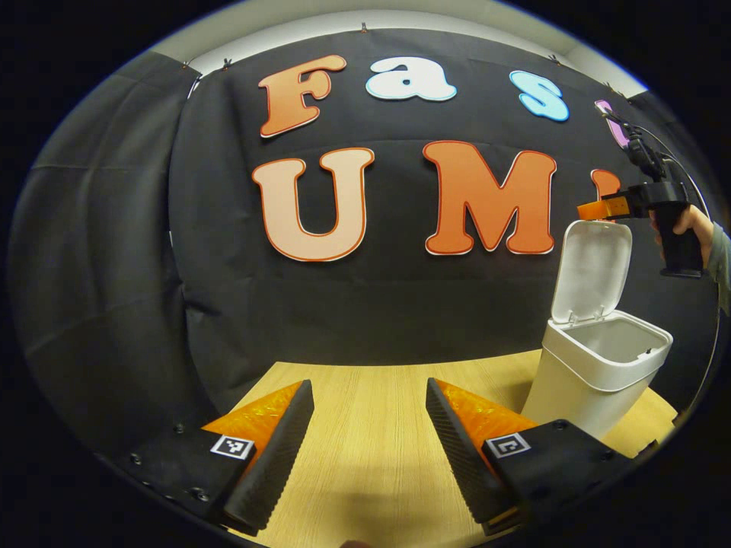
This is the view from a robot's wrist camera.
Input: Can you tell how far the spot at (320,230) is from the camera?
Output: 55.9 cm
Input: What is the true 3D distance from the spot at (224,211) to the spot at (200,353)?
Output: 39.6 cm
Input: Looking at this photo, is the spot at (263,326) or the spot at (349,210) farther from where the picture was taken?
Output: The spot at (263,326)
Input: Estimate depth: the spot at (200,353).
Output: 44.4 cm
